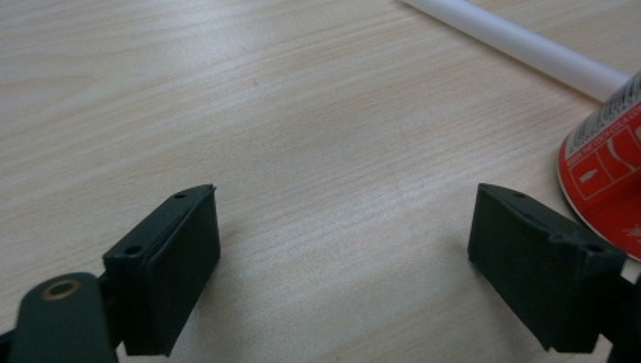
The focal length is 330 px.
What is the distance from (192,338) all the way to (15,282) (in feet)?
0.188

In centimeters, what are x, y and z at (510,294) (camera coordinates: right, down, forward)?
(4.4, 2.6, 7.6)

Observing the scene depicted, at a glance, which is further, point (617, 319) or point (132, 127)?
point (132, 127)

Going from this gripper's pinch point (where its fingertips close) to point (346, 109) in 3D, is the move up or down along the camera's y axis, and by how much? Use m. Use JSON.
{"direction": "up", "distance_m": 0.036}

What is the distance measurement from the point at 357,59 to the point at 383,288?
98 millimetres

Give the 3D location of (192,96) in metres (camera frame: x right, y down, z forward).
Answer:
(-0.052, -0.035, 0.133)

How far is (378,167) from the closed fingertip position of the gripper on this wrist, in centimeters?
1.8

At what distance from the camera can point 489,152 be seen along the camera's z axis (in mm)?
122

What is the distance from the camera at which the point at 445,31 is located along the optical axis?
15.5 cm

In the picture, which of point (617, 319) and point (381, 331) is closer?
point (617, 319)

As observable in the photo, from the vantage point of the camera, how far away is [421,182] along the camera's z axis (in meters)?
0.115

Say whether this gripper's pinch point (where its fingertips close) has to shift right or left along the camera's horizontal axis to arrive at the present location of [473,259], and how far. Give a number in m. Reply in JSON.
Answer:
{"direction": "right", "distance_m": 0.037}

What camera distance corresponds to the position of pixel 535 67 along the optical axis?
0.142 m

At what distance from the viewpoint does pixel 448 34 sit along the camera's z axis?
0.507ft

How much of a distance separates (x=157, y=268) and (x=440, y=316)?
7.6 centimetres

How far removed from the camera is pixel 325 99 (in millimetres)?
133

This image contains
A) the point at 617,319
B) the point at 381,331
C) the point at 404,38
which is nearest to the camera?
the point at 617,319

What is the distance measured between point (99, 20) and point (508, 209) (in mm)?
190

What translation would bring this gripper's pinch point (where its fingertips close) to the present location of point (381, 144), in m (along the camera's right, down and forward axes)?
(0.013, -0.021, 0.009)

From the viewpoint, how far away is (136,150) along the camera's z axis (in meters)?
0.120

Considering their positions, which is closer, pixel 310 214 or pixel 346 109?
pixel 310 214

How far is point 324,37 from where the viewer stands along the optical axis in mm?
152

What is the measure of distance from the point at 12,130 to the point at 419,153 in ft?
0.505

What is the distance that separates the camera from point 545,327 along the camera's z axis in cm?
6.6

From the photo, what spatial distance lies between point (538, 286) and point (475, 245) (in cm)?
2.9

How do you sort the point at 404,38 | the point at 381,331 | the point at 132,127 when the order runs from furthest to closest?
the point at 404,38 > the point at 132,127 > the point at 381,331

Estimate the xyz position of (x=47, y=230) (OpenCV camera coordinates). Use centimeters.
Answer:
(-8.8, 1.6, 10.5)
